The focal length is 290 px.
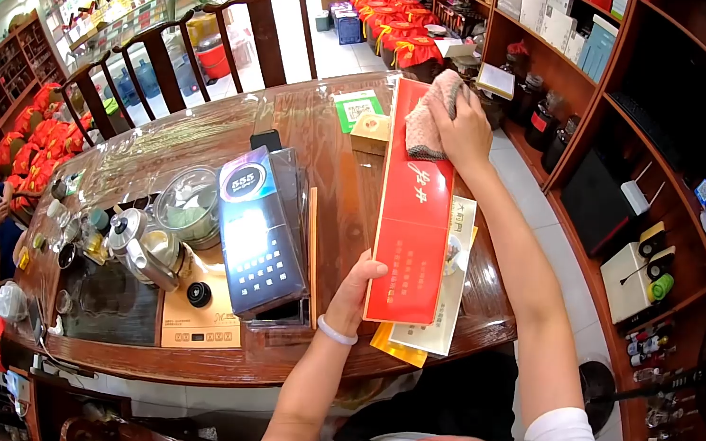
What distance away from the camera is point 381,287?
0.356 metres

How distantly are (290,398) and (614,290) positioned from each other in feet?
4.550

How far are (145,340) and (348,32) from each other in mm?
2636

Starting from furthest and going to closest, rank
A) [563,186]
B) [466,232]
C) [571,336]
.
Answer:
[563,186] > [466,232] > [571,336]

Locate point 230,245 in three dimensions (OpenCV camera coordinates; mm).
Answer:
(-175, 36, 391)

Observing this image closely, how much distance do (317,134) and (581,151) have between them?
117.3cm

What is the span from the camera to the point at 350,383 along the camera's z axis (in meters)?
0.874

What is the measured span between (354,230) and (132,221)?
1.467 feet

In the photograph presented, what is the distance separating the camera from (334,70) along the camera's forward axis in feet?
6.685

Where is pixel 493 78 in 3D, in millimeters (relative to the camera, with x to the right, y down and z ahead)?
(776, -789, 1341)

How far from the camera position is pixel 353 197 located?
591 millimetres

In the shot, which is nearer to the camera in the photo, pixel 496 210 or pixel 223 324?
pixel 496 210

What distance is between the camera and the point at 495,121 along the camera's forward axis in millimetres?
1535

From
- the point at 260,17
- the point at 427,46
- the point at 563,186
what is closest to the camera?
the point at 260,17

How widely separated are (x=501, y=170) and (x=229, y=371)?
1853 millimetres

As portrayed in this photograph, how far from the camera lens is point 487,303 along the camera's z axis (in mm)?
456

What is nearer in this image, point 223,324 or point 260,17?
point 223,324

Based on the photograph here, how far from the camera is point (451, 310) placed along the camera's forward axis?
389 mm

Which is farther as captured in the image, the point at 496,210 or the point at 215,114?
the point at 215,114

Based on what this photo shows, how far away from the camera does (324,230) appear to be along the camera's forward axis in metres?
0.556

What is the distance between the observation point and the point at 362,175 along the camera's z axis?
61.6 centimetres

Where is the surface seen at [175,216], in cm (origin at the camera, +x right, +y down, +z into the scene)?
(-36.7, -0.8, 52.1)

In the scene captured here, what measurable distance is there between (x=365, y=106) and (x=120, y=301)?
820mm
